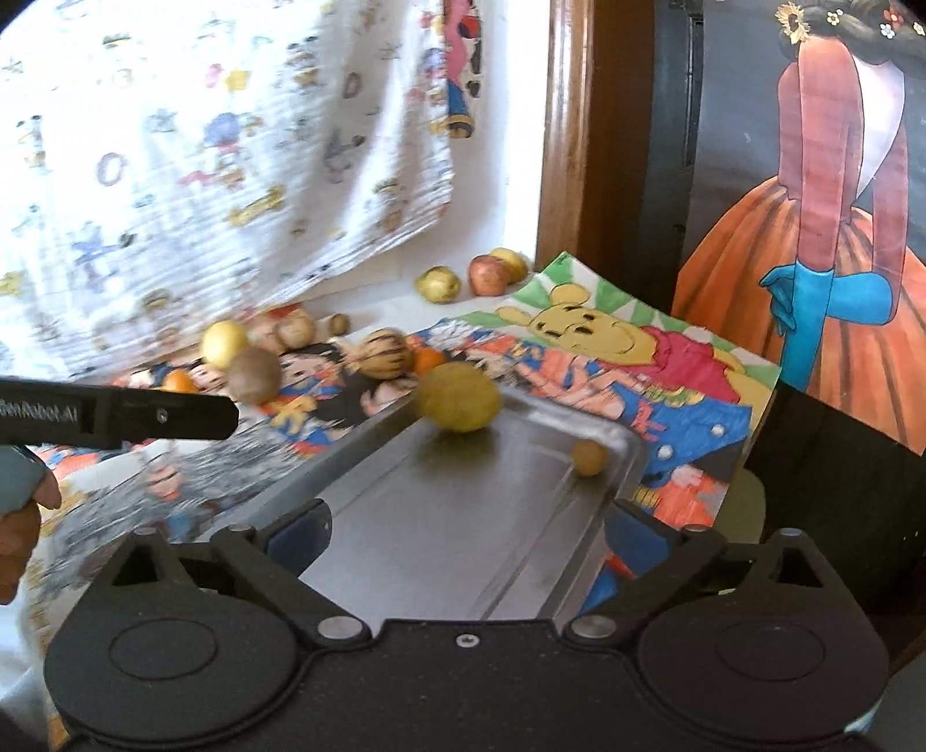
Operator: I'm wondering whether the yellow pear-like fruit at x=438, y=284 is less wide than 130 millimeters. Answer yes or no.
Robot: Yes.
Operator: Estimate how far from the lens the round yellow-green fruit at x=460, y=405 is.
Robot: Approximately 317 millimeters.
Operator: Depth-wise, which is further back, the steel tray or the brown kiwi?
Robot: The brown kiwi.
Operator: Is it the yellow pear-like fruit at x=438, y=284 or the striped fruit at x=384, y=353 that's farther from the camera?
Robot: The yellow pear-like fruit.
Operator: Where along the depth axis is the small tan fruit at x=589, y=457, counting from the camera?
Robot: Approximately 290 millimeters.
Operator: Guess how far the printed cloth is from the lens.
Robot: Approximately 325 millimeters.
